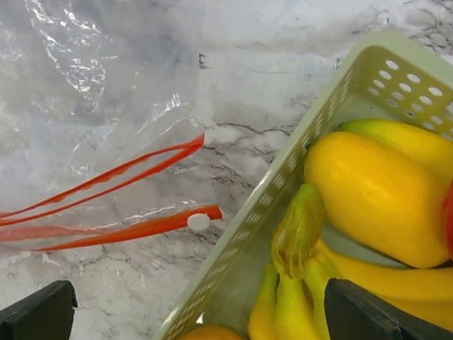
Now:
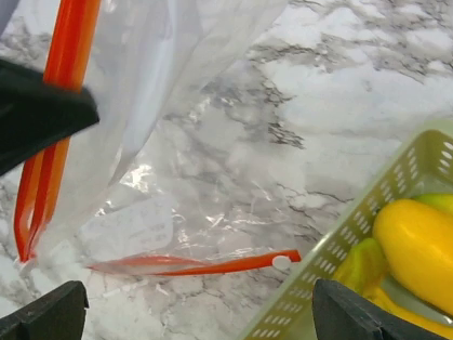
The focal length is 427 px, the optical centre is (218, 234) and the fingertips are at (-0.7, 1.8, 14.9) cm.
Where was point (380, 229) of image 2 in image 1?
[314, 169]
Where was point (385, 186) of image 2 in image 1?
[319, 119]
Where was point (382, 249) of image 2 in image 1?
[320, 195]
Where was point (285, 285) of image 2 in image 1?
[217, 250]
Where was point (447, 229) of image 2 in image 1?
[392, 166]
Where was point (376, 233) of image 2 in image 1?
[310, 175]
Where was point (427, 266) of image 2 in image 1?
[371, 210]
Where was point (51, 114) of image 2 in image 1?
out of view
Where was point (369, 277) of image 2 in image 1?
[313, 233]
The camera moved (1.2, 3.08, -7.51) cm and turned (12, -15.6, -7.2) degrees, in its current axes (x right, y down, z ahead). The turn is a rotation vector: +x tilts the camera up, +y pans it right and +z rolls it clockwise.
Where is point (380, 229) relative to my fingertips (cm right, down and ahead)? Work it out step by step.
Same point in image 1: (314, 169)
Lens distortion: small
Corrected for the turn = (314, 169) rotated by (-12, 15.6, 7.2) degrees = (449, 279)
Disparity in x = 449 - 380 = 69 px
Pixels from centre = 449 - 218 = 231 px
Depth = (focal length × move right - pixels from centre × move ahead) / disparity = (427 × 1.2 - 231 × (-7.51)) / 69 = (512.4 - (-1734.81)) / 69 = 2247.21 / 69 = 32.6 cm
Right of the camera = (x - centre x) × depth / focal length = (380 - 218) × 32.6 / 427 = 12.4 cm
Down from the camera = (y - centre y) × depth / focal length = (229 - 234) × 32.6 / 427 = -0.4 cm
Offset = (right, down, depth) - fingertips = (12.4, -0.4, 32.6) - (-0.7, 1.8, 14.9) = (13.1, -2.2, 17.7) cm
Between the fingers? no
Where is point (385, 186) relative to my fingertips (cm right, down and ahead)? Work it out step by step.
Same point in image 1: (319, 119)
Lens distortion: small
Corrected for the turn = (319, 119) rotated by (-12, 15.6, 7.2) degrees = (458, 226)
Disparity in x = 458 - 385 = 73 px
Pixels from centre = 458 - 218 = 240 px
Depth = (focal length × move right - pixels from centre × move ahead) / disparity = (427 × 1.2 - 240 × (-7.51)) / 73 = (512.4 - (-1802.4)) / 73 = 2314.8 / 73 = 31.7 cm
Right of the camera = (x - centre x) × depth / focal length = (385 - 218) × 31.7 / 427 = 12.4 cm
Down from the camera = (y - centre y) × depth / focal length = (186 - 234) × 31.7 / 427 = -3.6 cm
Offset = (right, down, depth) - fingertips = (12.4, -3.6, 31.7) - (-0.7, 1.8, 14.9) = (13.1, -5.4, 16.8) cm
Between the fingers? no
